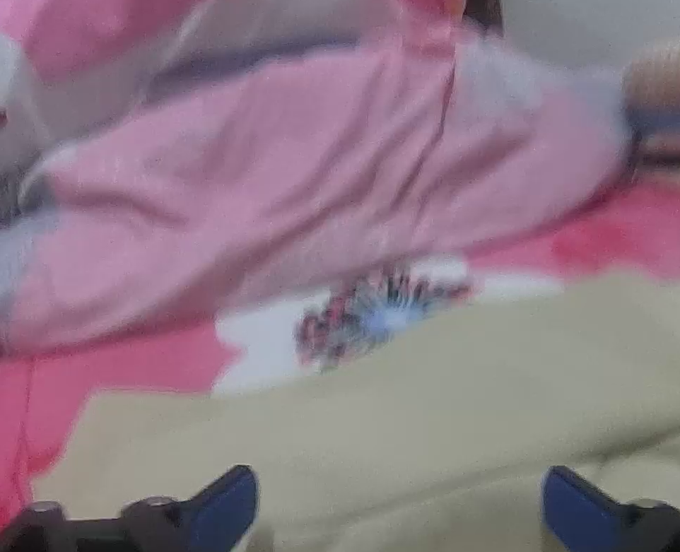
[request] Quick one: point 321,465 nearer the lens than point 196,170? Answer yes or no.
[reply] yes
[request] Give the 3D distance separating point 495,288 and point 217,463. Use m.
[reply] ~0.243 metres
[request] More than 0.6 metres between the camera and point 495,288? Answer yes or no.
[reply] no
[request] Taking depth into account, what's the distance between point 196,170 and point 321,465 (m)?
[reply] ~0.372 metres
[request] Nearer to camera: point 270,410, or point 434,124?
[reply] point 270,410
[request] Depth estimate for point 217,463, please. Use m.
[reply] ~0.191 metres
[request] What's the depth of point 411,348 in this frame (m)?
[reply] ~0.219 metres
